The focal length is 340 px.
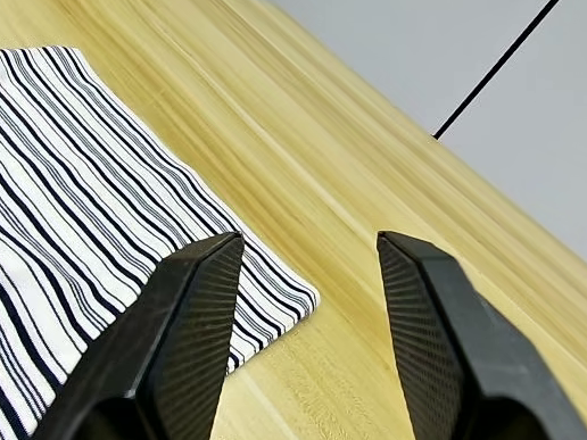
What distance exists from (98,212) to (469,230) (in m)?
0.481

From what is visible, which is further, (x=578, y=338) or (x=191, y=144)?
(x=578, y=338)

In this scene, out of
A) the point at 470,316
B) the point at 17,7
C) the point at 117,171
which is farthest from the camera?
the point at 17,7

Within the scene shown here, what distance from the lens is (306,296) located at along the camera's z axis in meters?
0.257

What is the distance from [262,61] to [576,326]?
617 millimetres

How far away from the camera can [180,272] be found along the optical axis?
73 millimetres

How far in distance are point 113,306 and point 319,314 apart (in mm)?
132

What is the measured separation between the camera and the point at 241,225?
0.921 ft

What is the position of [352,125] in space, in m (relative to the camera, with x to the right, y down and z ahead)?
(0.100, -0.161, 0.581)

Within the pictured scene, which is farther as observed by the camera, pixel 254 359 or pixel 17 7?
pixel 17 7

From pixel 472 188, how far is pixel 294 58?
0.441m

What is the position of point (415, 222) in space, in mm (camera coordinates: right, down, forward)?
(159, 3, 439)

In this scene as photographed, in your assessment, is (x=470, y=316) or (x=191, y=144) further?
(x=191, y=144)

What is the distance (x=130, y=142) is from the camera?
29.0 cm

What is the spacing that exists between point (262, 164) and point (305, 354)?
20.5 centimetres

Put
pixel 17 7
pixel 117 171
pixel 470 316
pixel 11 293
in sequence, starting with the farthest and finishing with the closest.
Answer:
1. pixel 17 7
2. pixel 117 171
3. pixel 11 293
4. pixel 470 316

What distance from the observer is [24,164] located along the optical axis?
0.755 feet

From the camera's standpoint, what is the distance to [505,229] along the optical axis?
1.942 feet

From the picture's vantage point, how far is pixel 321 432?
193 millimetres

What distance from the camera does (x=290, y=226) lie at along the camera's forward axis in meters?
0.311

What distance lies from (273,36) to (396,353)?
76.7cm

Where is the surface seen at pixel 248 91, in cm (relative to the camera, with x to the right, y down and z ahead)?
(-6.1, -17.5, 47.6)

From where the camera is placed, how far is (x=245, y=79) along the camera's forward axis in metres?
0.498
